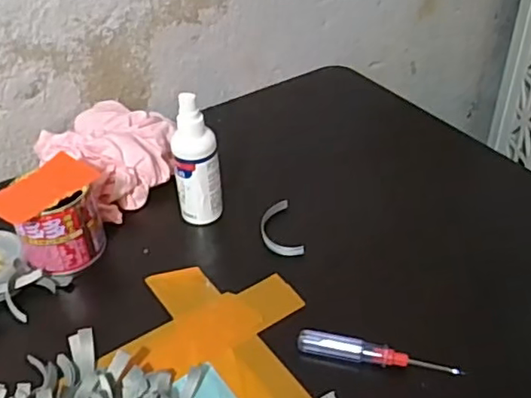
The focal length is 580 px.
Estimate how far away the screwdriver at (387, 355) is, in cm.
42.8
